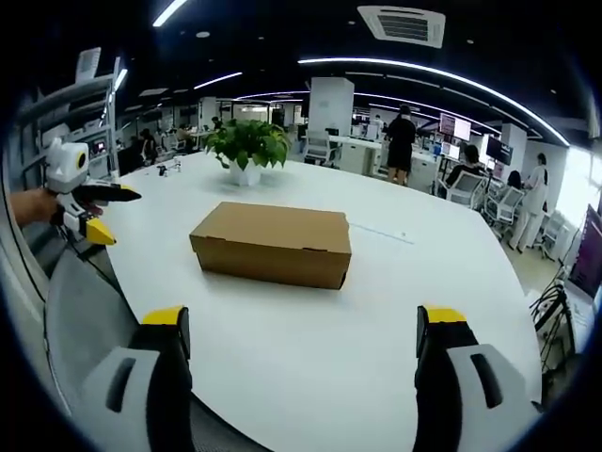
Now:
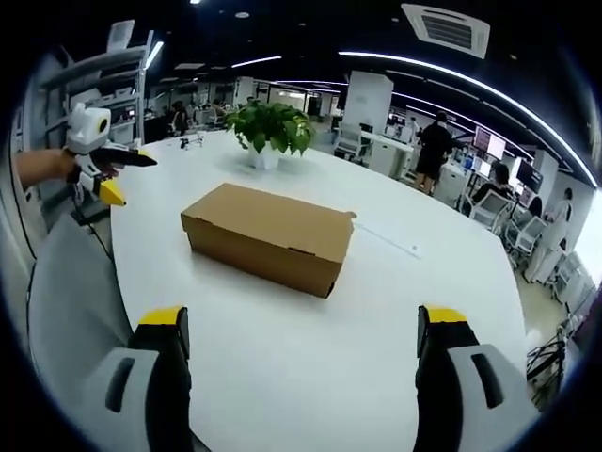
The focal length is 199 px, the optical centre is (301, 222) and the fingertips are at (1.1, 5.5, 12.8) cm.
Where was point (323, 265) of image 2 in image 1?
[334, 259]
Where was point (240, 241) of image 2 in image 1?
[252, 251]
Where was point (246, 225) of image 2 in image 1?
[256, 236]
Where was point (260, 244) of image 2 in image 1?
[273, 250]
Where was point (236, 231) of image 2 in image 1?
[250, 242]
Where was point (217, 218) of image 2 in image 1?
[227, 234]
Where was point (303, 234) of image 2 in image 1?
[309, 236]
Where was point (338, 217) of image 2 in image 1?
[335, 217]
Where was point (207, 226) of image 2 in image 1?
[218, 243]
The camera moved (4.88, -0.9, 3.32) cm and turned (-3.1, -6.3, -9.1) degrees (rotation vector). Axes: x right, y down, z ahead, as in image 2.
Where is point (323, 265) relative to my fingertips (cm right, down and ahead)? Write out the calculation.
In image 1: (334, 259)
Lens distortion: small
With the camera's turn undone = (334, 259) rotated by (3.1, 6.3, 9.1) degrees = (351, 255)
Parallax in x = 351 − 323 = 28 px
Pixels from centre = 351 − 301 = 50 px
Depth = (focal length × move right − pixels from centre × move ahead) ÷ parallax = (199 × 4.88 − 50 × 3.32) ÷ 28 = (971.12 − 166) ÷ 28 = 805.12 ÷ 28 = 28.8 cm
Right of the camera = (x − centre x) × depth ÷ focal length = (323 − 301) × 28.8 ÷ 199 = 3.2 cm
Down from the camera = (y − centre y) × depth ÷ focal length = (265 − 222) × 28.8 ÷ 199 = 6.2 cm
Offset = (right, down, depth) − fingertips = (3.2, 6.2, 28.8) − (1.1, 5.5, 12.8) = (2.1, 0.7, 16.0) cm
Would closing now pinch that exact spot? no
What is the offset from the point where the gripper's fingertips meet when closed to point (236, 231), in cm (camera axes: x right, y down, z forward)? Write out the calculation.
In image 1: (250, 242)
Lens distortion: small
With the camera's turn undone = (250, 242) rotated by (3.1, 6.3, 9.1) degrees = (271, 224)
Parallax in x = 271 − 236 = 35 px
Pixels from centre = 271 − 301 = -30 px
Depth = (focal length × move right − pixels from centre × move ahead) ÷ parallax = (199 × 4.88 − (-30) × 3.32) ÷ 35 = (971.12 − (-99.6)) ÷ 35 = 1070.72 ÷ 35 = 30.6 cm
Right of the camera ≈ -10.4 cm
Down from the camera ≈ 1.4 cm
Offset = (right, down, depth) − fingertips = (-10.4, 1.4, 30.6) − (1.1, 5.5, 12.8) = (-11.5, -4.1, 17.8) cm
Would closing now pinch that exact spot? no
